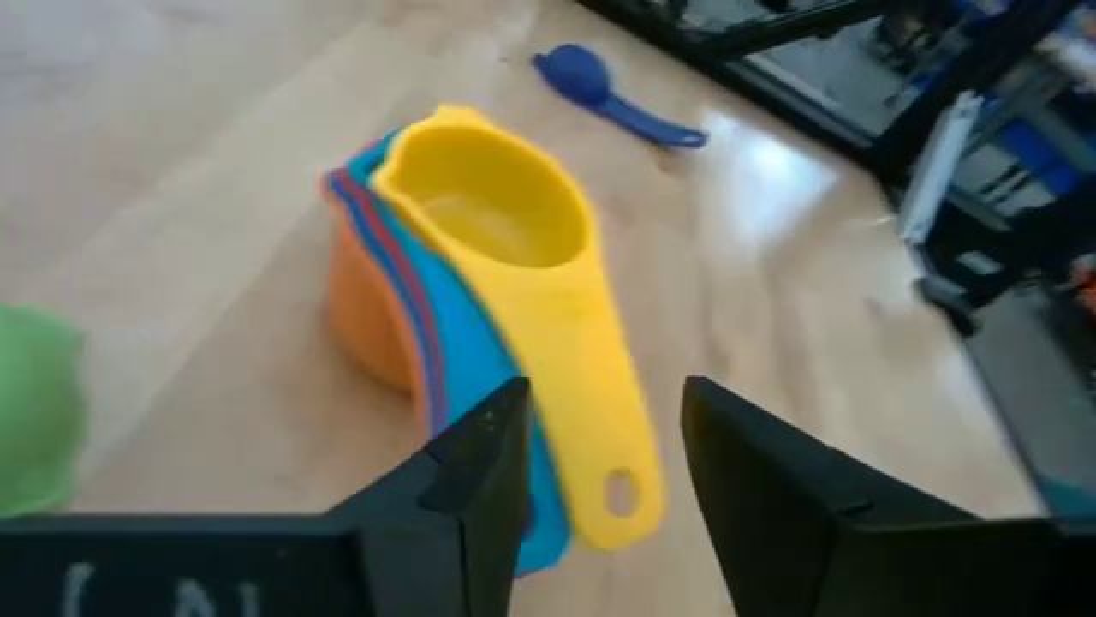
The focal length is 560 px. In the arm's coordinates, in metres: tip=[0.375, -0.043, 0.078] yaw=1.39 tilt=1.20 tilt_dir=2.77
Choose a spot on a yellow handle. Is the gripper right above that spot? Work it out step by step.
Yellow handle: pixel (598, 427)
Going straight down, the gripper lands at: (551, 466)
Error right in the image ≈ 0.010 m
Error up in the image ≈ 0.011 m
Image right, in the arm's axes = (cos(yaw), sin(yaw)) = (cos(1.39), sin(1.39)) = (0.180, 0.984)
Image up, in the arm's axes = (-sin(yaw), cos(yaw)) = (-0.984, 0.180)
Move = error right × image right + error up × image up = 0.010 × (0.180, 0.984) + 0.011 × (-0.984, 0.180) = (-0.009, 0.012) m
Target = tip + move = (0.375, -0.043) + (-0.009, 0.012) = (0.366, -0.031) m
Distance to move = √((-0.009)² + 0.012²) = 0.015 m
Lined up (within 0.02 m)? 0.015 < 0.02, so yes
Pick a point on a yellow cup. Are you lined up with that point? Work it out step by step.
Yellow cup: pixel (497, 204)
Going straight down, the gripper lands at: (551, 466)
Error right in the image ≈ -0.019 m
Error up in the image ≈ 0.099 m
Image right, in the arm's axes = (cos(yaw), sin(yaw)) = (cos(1.39), sin(1.39)) = (0.180, 0.984)
Image up, in the arm's axes = (-sin(yaw), cos(yaw)) = (-0.984, 0.180)
Move = error right × image right + error up × image up = -0.019 × (0.180, 0.984) + 0.099 × (-0.984, 0.180) = (-0.101, -0.001) m
Target = tip + move = (0.375, -0.043) + (-0.101, -0.001) = (0.274, -0.044) m
Distance to move = √((-0.101)² + (-0.001)²) = 0.101 m
Lined up (within 0.02 m)? 0.101 ≥ 0.02, so no
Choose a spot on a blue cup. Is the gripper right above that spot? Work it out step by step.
Blue cup: pixel (589, 84)
Going straight down, the gripper lands at: (551, 466)
Error right in the image ≈ 0.038 m
Error up in the image ≈ 0.311 m
Image right, in the arm's axes = (cos(yaw), sin(yaw)) = (cos(1.39), sin(1.39)) = (0.180, 0.984)
Image up, in the arm's axes = (-sin(yaw), cos(yaw)) = (-0.984, 0.180)
Move = error right × image right + error up × image up = 0.038 × (0.180, 0.984) + 0.311 × (-0.984, 0.180) = (-0.299, 0.093) m
Target = tip + move = (0.375, -0.043) + (-0.299, 0.093) = (0.076, 0.050) m
Distance to move = √((-0.299)² + 0.093²) = 0.313 m
Lined up (within 0.02 m)? 0.313 ≥ 0.02, so no
